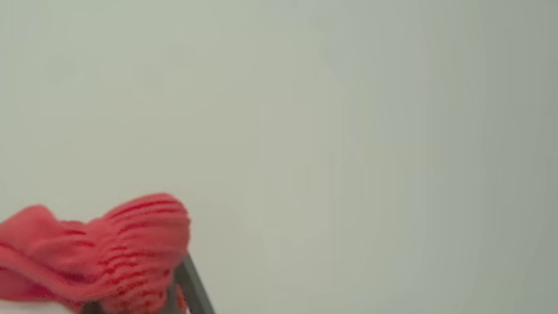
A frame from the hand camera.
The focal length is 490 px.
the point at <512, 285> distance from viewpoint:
45 cm
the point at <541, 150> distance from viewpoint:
48 cm
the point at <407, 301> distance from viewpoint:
49 cm
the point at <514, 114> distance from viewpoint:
49 cm
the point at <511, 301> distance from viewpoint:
45 cm
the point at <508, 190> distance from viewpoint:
48 cm
